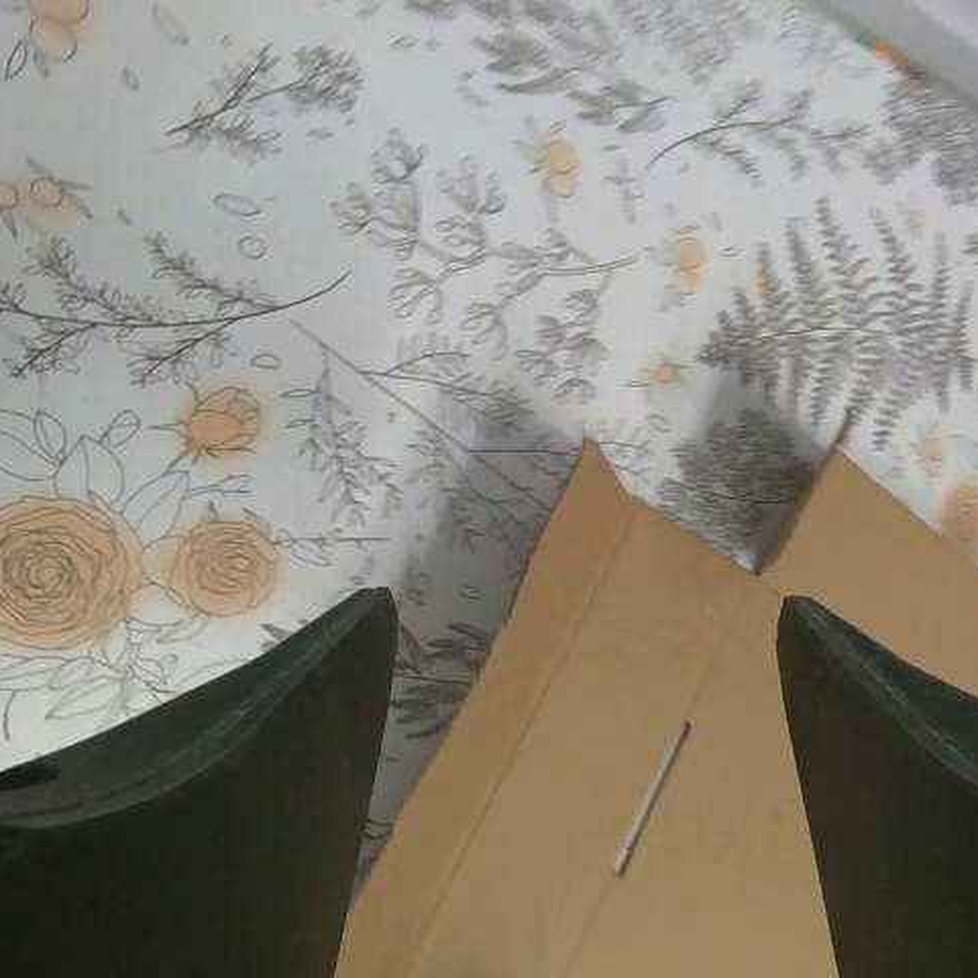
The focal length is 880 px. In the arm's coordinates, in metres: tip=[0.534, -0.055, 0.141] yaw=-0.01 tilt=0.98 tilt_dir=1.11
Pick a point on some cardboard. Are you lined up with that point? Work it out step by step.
Cardboard: at (632, 653)
Spot straight below the gripper: (356, 549)
Gap right in the image ≈ 0.098 m
Gap up in the image ≈ -0.040 m
Image right, in the arm's axes = (cos(yaw), sin(yaw)) = (cos(-0.01), sin(-0.01)) = (1.000, -0.010)
Image up, in the arm's axes = (-sin(yaw), cos(yaw)) = (0.010, 1.000)
Move = gap right * image right + gap up * image up = 0.098 * (1.000, -0.010) + (-0.040) * (0.010, 1.000) = (0.098, -0.041) m
Target = tip + move = (0.534, -0.055) + (0.098, -0.041) = (0.632, -0.096) m
Distance to move = sqrt(0.098^2 + (-0.041)^2) = 0.106 m
Lined up (within 0.02 m)? 0.106 >= 0.02, so no
